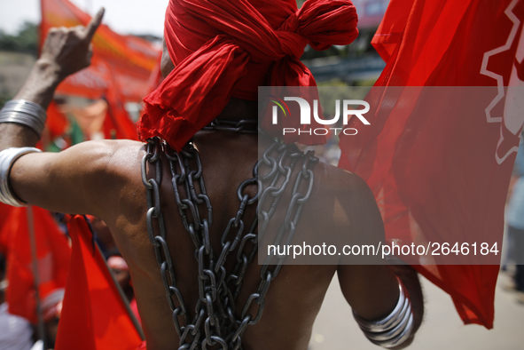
<question>Tell me the width of the silver bangle seen at <390, 323> in the real world.
A: 7.0 cm B: 10.0 cm</question>
<answer>A</answer>
<question>camera to the silver bangle seen at <390, 323> distance pls
A: 15.0 cm B: 49.1 cm C: 27.1 cm</question>
<answer>B</answer>
